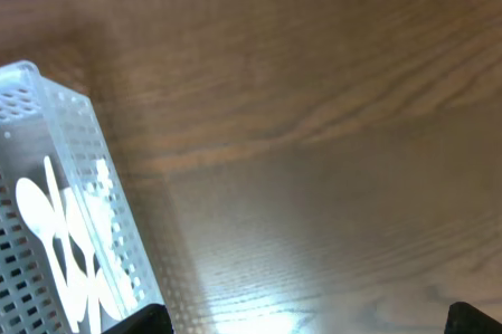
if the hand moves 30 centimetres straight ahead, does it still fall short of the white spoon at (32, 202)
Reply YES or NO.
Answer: NO
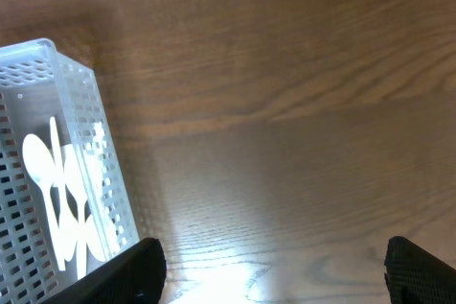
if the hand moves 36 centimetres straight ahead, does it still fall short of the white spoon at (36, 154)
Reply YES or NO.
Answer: NO
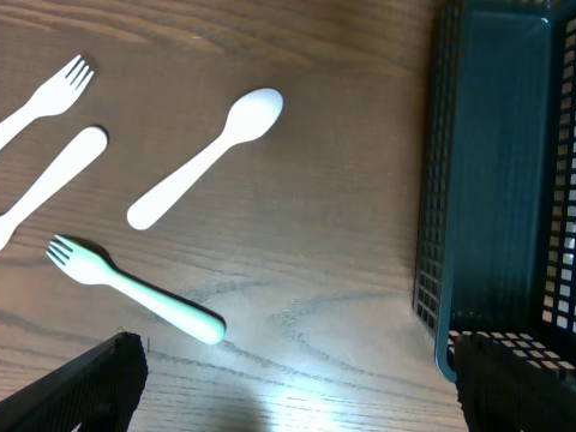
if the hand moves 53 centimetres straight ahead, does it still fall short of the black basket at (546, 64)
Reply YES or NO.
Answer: NO
